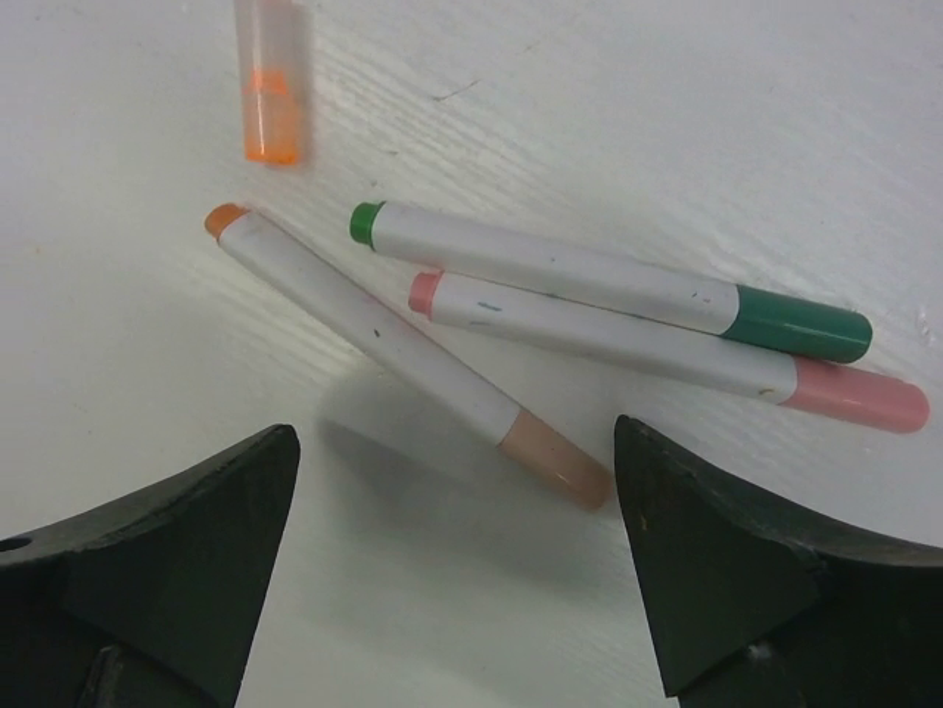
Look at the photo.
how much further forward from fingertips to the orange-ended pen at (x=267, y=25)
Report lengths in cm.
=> approximately 7.1 cm
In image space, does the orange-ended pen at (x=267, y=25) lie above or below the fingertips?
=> above
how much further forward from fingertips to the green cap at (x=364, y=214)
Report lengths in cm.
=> approximately 3.3 cm
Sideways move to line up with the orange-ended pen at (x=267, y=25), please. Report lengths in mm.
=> 45 mm left
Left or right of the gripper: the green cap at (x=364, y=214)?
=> left
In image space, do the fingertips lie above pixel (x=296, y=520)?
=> yes
